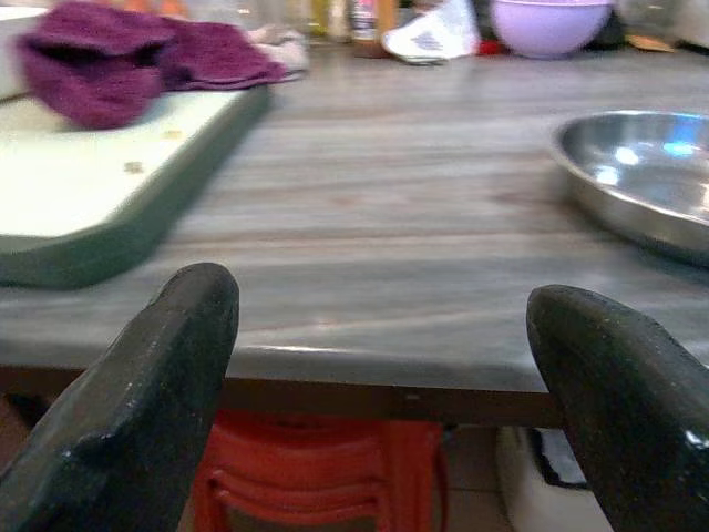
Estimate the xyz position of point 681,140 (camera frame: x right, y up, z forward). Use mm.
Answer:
(188, 72, 259)

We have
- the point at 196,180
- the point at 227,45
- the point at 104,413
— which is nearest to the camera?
the point at 104,413

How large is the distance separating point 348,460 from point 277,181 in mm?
293

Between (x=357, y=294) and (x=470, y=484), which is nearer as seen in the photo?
(x=357, y=294)

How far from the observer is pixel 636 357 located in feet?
0.217

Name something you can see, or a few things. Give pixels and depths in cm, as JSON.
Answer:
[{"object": "steel bowl", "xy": [643, 176], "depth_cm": 25.1}]

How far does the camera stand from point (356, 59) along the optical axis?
560mm

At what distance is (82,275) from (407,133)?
0.790 feet

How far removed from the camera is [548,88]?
17.74 inches

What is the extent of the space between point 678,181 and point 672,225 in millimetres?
90

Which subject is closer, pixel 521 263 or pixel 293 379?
pixel 293 379

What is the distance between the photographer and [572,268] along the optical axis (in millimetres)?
197

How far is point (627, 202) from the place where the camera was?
0.189m

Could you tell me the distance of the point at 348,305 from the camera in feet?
0.586

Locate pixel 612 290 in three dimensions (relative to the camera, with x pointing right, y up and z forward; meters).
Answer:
(0.105, -0.011, 0.184)

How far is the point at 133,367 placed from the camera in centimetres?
6.1

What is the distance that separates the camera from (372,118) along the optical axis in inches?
14.62

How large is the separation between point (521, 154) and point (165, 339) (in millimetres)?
283
